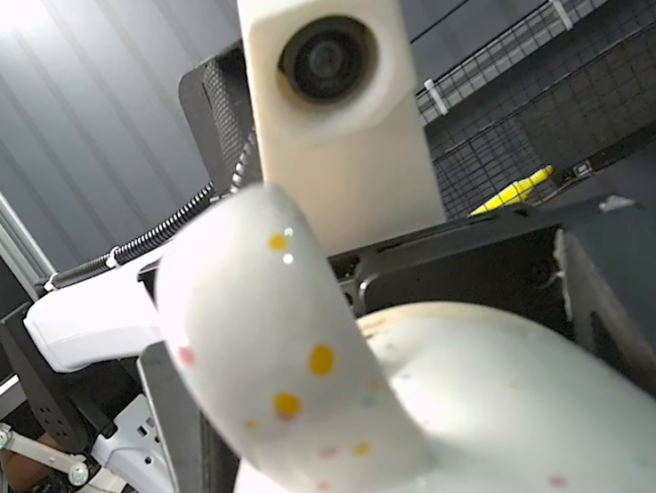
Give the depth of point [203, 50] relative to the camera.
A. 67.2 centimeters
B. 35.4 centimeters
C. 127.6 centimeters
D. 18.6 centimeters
A
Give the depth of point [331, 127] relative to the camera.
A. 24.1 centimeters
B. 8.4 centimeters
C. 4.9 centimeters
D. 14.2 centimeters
D
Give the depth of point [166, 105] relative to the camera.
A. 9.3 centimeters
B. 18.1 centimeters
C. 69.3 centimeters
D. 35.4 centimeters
C
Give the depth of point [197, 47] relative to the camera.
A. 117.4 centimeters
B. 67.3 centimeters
B
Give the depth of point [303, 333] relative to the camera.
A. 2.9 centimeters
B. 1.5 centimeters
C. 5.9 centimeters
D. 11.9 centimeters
C
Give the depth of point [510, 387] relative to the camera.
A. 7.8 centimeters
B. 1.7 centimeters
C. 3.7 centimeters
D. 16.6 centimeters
A
